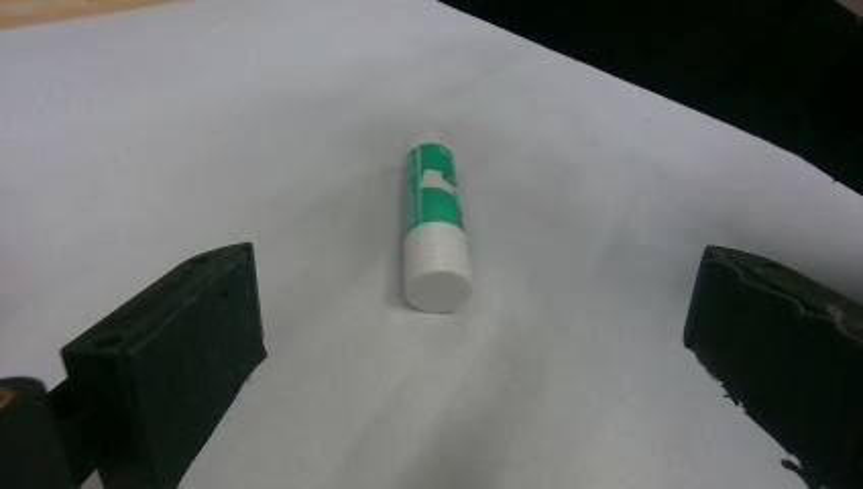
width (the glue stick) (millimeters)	21
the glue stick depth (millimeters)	164
